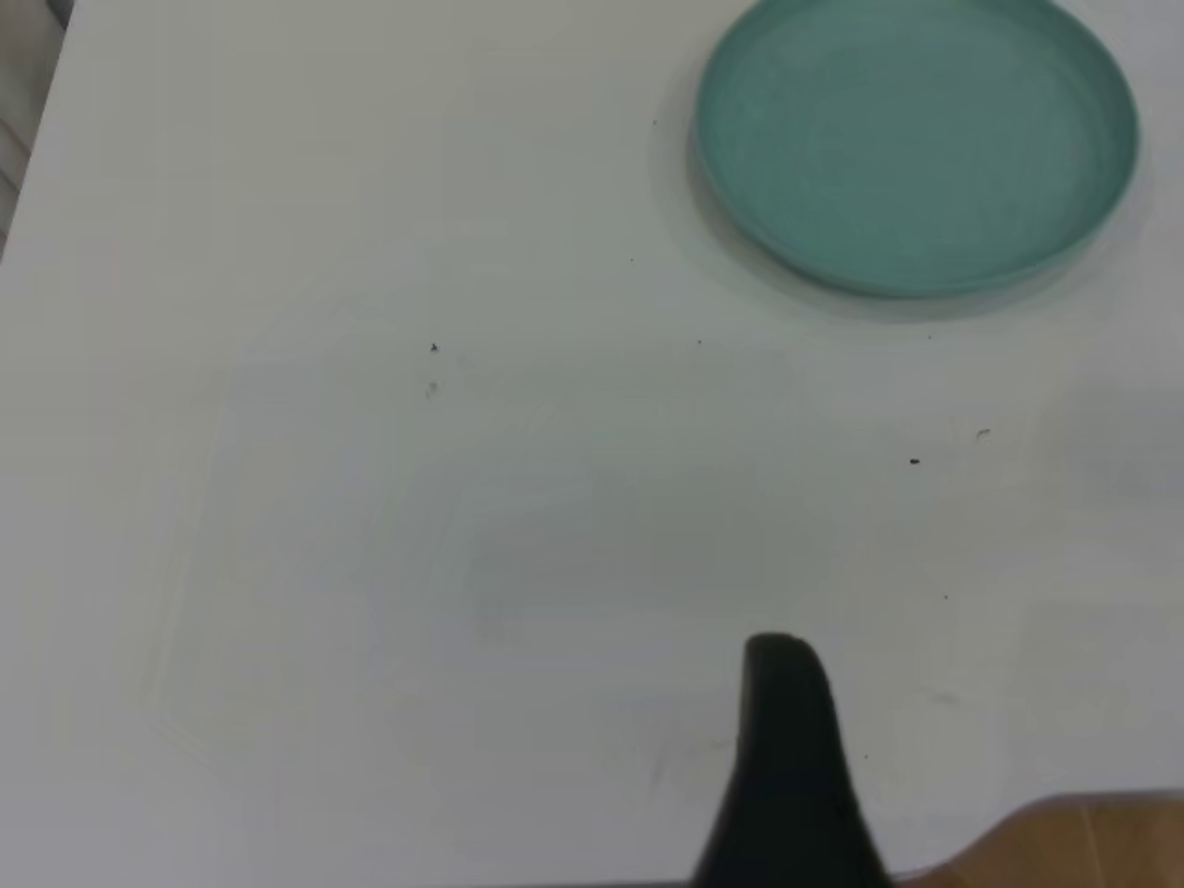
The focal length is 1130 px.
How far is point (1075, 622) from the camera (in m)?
0.439
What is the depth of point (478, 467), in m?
0.485
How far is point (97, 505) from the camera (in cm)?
48.7
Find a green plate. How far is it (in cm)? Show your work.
Location: (916, 139)
Endpoints: (696, 149), (1136, 149)
Apparent size = 1136 - 696 = 440 px
True size: about 20.1 cm
Distance = focal length * true size / apparent size = 1130 * 20.1 / 440 = 51.6 cm
